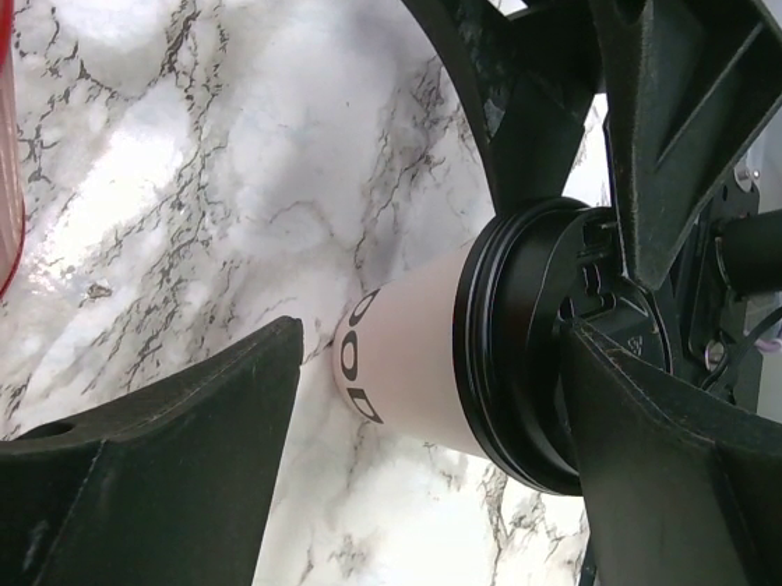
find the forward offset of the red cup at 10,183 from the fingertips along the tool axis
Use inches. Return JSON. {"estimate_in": 2.1}
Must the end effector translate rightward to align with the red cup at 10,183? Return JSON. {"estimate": false}
